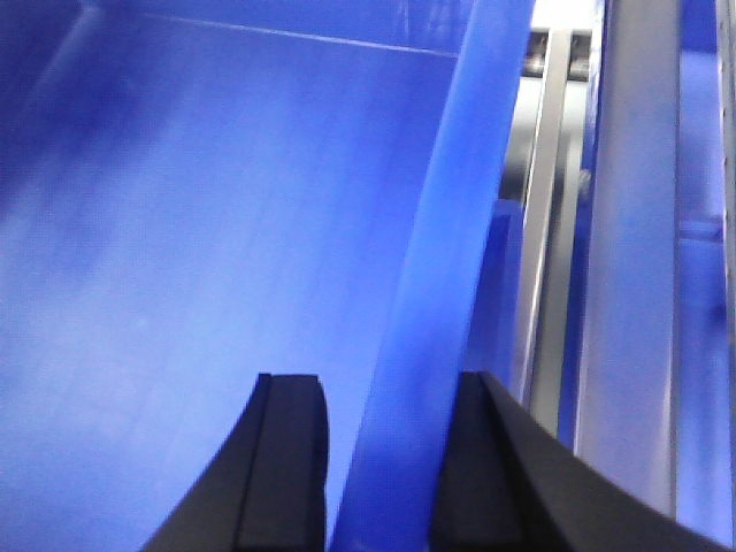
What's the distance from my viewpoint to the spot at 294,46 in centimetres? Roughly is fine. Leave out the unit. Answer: 35
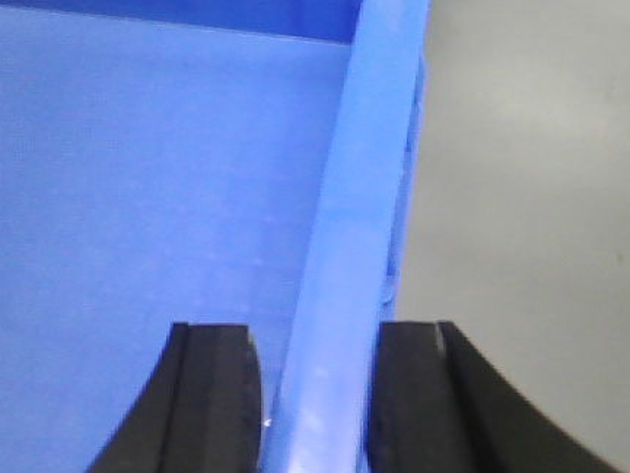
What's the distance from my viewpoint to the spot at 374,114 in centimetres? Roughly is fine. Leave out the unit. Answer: 16
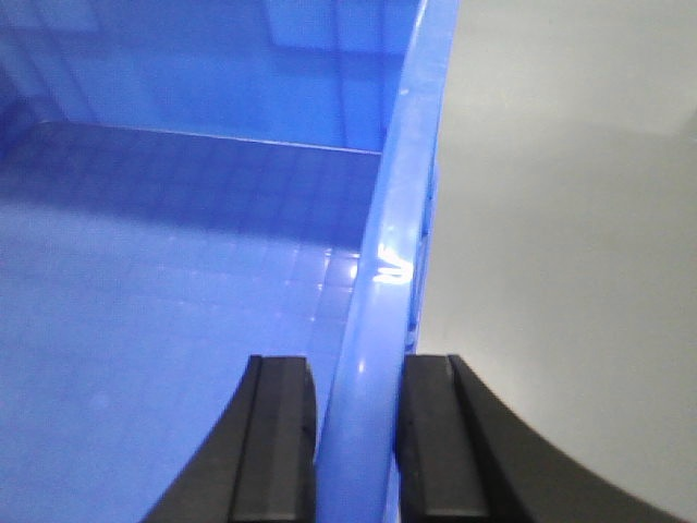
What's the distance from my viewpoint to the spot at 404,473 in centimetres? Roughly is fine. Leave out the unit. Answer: 10
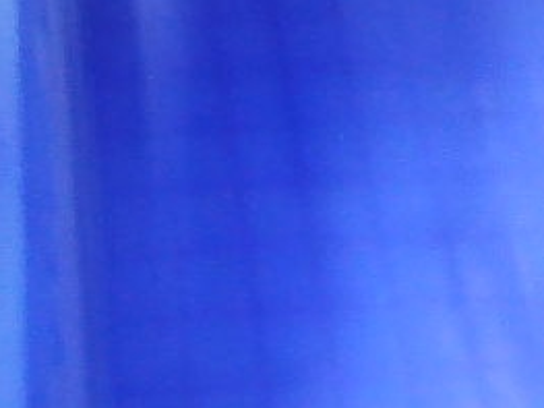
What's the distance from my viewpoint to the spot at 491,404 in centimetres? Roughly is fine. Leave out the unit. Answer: 29
